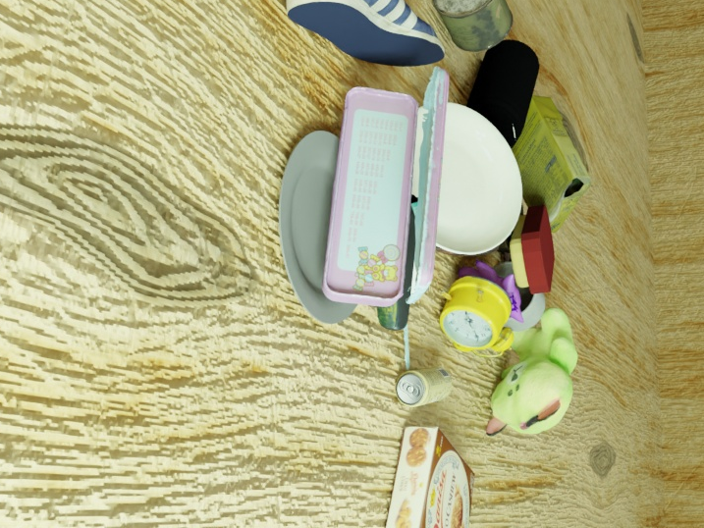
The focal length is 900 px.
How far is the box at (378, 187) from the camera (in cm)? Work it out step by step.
Edge pixels: (398, 92), (374, 307)
True size ~ 19.4 cm
Size in pixels = sqrt((398 - 374)**2 + (307 - 92)**2) = 216 px
Distance from the camera = focal length * true size / size in pixels = 900 * 19.4 / 216 = 80.8 cm
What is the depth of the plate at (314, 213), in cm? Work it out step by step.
Edge pixels: (305, 135), (325, 323)
True size ~ 17.6 cm
Size in pixels = sqrt((325 - 305)**2 + (323 - 135)**2) = 189 px
Distance from the camera = focal length * true size / size in pixels = 900 * 17.6 / 189 = 83.8 cm
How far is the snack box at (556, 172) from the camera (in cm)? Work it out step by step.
Edge pixels: (532, 97), (566, 218)
True size ~ 18.6 cm
Size in pixels = sqrt((566 - 532)**2 + (218 - 97)**2) = 126 px
Distance from the camera = focal length * true size / size in pixels = 900 * 18.6 / 126 = 132.9 cm
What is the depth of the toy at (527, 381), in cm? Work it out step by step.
Edge pixels: (548, 308), (529, 433)
True size ~ 17.7 cm
Size in pixels = sqrt((548 - 529)**2 + (433 - 308)**2) = 126 px
Distance from the camera = focal length * true size / size in pixels = 900 * 17.7 / 126 = 126.4 cm
